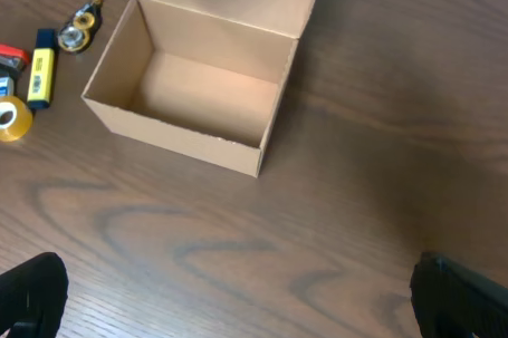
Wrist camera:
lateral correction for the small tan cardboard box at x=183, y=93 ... left
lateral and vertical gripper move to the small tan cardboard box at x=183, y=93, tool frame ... left 6.8 cm, down 6.0 cm
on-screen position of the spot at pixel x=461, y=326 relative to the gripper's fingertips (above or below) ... below
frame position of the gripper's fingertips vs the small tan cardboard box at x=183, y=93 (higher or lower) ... lower
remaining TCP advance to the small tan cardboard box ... 38.7 cm
